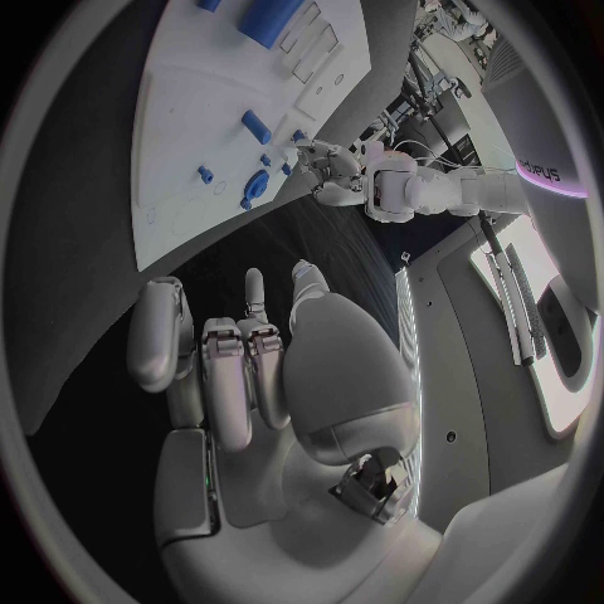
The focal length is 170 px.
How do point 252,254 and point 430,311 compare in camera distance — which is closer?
point 252,254

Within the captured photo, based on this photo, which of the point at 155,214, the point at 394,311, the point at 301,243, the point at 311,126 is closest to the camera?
the point at 155,214

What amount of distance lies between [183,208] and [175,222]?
21 millimetres

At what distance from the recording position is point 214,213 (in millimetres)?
273

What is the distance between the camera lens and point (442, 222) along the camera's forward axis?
220.4 centimetres

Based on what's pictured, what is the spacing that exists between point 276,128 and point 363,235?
7.983 feet

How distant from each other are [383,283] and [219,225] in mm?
2323

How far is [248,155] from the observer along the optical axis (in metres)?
0.220

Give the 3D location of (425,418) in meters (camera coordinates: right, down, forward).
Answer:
(1.070, 0.783, 1.044)

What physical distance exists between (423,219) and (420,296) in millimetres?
1234

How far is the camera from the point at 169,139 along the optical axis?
95 mm

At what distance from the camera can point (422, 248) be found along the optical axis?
99.90 inches

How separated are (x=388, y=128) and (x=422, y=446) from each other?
2201mm

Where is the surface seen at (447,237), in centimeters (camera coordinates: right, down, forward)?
(266.8, -91.9, 224.1)

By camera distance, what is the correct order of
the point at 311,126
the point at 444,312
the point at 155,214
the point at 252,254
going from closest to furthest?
the point at 155,214 → the point at 311,126 → the point at 252,254 → the point at 444,312

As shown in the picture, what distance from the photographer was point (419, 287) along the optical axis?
214.5 centimetres

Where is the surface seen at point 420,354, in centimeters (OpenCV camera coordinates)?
(131.2, 45.0, 149.2)

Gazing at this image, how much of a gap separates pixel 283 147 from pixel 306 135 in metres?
0.058

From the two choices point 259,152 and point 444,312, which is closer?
point 259,152

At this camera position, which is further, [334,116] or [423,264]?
[423,264]

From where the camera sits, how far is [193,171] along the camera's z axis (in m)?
0.149

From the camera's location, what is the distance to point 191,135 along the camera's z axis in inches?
4.41

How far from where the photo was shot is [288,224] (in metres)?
1.069
